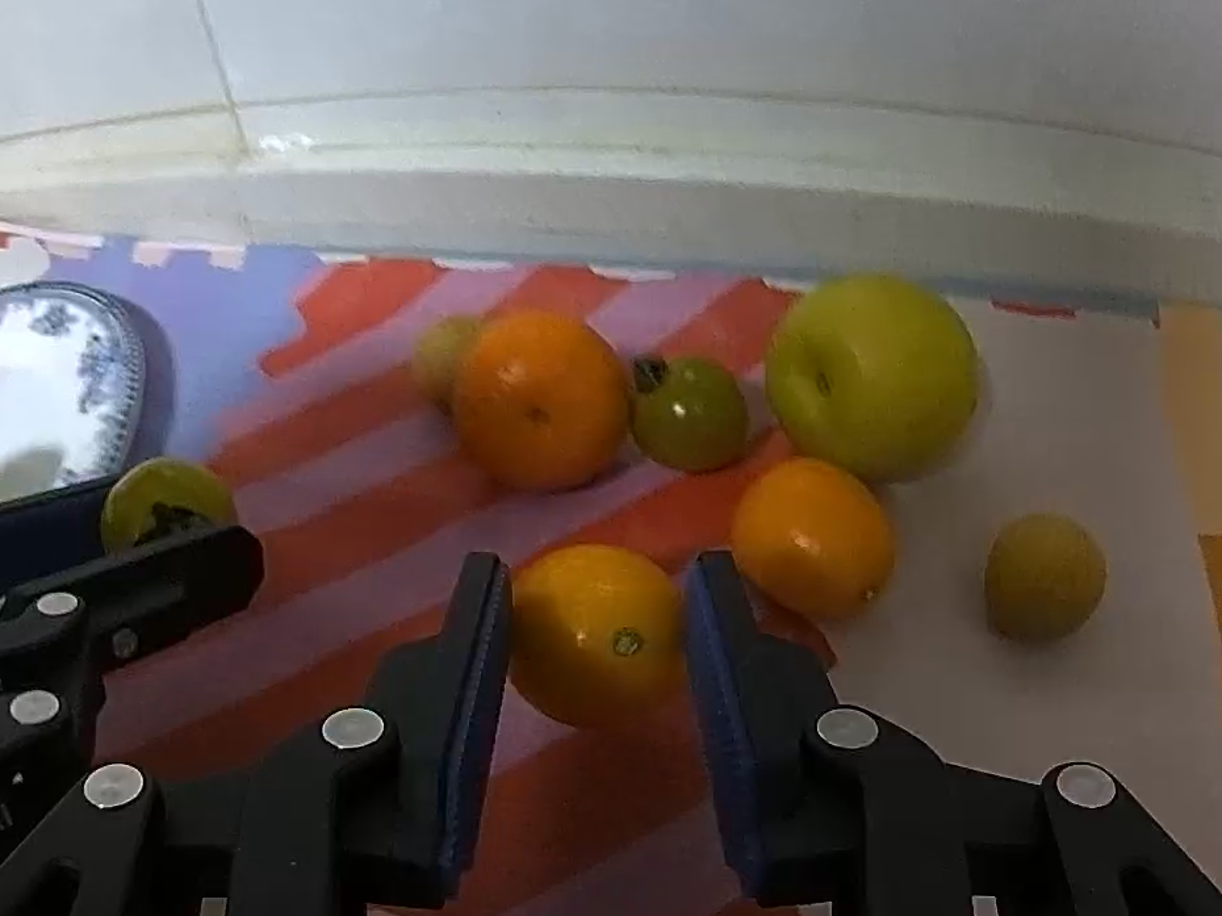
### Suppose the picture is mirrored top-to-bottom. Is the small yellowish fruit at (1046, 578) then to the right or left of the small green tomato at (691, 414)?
Right.

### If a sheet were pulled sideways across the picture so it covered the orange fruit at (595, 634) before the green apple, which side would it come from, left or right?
Left.

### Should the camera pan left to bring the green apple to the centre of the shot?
No.

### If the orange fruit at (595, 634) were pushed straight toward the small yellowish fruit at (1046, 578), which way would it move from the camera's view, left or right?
Right.

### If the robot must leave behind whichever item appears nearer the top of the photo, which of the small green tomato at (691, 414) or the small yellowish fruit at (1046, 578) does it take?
The small yellowish fruit.

